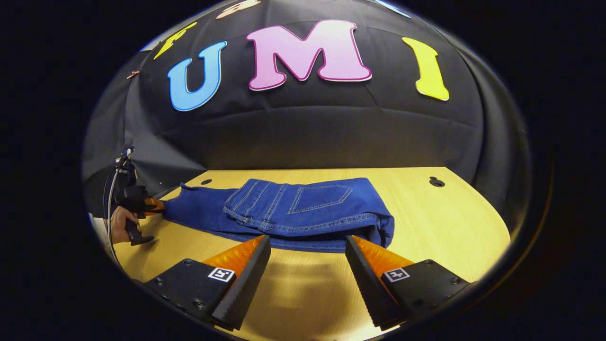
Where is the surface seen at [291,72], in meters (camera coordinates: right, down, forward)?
(-0.034, -0.325, 0.335)

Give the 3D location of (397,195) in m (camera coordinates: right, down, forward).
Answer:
(0.236, 0.060, 0.326)

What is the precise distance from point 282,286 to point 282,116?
45.6cm

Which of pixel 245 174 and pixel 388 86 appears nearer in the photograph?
pixel 388 86

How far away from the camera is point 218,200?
14.19 inches

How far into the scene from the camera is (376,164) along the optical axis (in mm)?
474

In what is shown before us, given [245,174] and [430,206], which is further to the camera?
[245,174]

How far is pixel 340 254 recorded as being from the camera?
0.656ft

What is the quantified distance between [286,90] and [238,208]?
37.0cm

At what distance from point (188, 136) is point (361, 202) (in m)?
0.690

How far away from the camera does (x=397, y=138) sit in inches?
15.87

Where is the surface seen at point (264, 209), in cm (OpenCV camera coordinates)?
(-8.0, 8.1, 29.1)

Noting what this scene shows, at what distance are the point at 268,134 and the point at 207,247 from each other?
0.397 metres

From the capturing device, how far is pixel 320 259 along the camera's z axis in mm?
196

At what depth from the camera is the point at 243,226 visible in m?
0.267

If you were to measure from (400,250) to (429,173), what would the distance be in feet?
1.271

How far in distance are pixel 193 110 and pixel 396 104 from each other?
70.3cm

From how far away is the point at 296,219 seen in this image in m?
0.262

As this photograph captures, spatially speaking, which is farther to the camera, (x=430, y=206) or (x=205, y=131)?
(x=205, y=131)

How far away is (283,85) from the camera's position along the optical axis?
0.361m

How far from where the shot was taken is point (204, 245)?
22.3cm

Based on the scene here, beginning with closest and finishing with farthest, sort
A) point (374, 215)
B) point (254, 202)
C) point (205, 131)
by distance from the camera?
point (374, 215), point (254, 202), point (205, 131)

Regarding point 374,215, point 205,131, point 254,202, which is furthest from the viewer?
point 205,131
